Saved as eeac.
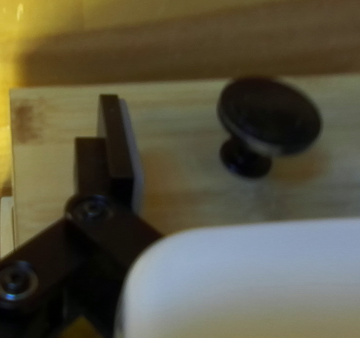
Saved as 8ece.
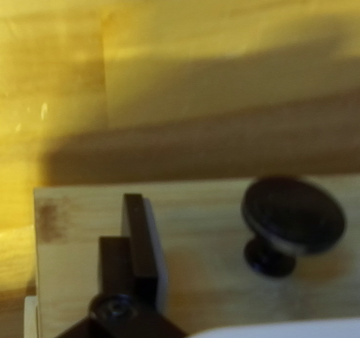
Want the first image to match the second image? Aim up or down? Up
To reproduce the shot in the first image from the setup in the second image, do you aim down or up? Down
